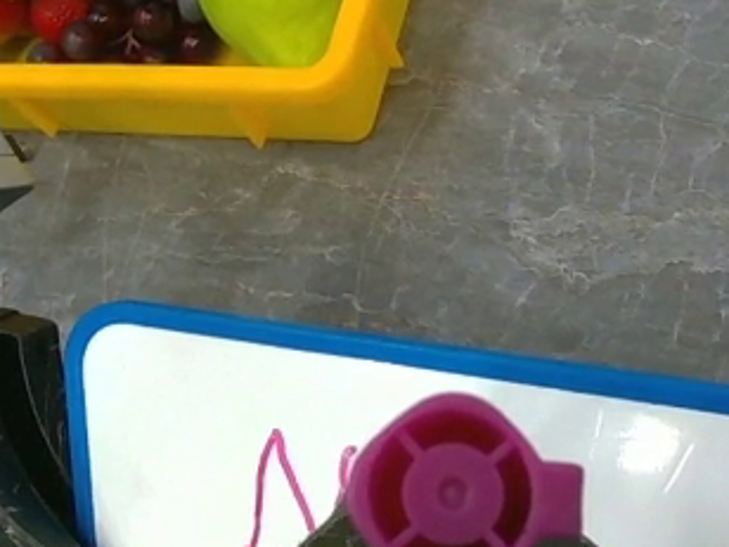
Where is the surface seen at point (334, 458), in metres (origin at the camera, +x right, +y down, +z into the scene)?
(-0.007, 0.046, 0.229)

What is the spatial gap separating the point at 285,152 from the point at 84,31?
0.374 ft

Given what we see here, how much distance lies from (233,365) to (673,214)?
20.8 cm

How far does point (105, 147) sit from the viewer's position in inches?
19.51

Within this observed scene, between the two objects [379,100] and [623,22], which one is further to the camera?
[379,100]

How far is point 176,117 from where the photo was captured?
454 millimetres

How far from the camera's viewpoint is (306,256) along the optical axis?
16.56 inches

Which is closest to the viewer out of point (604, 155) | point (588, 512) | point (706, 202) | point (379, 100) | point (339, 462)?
point (588, 512)

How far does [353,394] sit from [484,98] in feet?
0.769

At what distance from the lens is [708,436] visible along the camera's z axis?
187mm

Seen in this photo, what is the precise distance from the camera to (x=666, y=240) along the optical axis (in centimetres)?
36.1

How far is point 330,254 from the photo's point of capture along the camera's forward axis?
0.416 m

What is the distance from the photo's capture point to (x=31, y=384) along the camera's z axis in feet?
0.907

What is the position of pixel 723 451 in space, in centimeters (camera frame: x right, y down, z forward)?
(7.6, 3.7, 18.6)

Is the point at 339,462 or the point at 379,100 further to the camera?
the point at 379,100

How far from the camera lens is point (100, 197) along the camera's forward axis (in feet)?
1.581

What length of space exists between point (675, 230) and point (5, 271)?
0.325 metres

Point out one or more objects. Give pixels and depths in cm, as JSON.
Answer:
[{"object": "pink marker", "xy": [453, 491], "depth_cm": 8.1}]
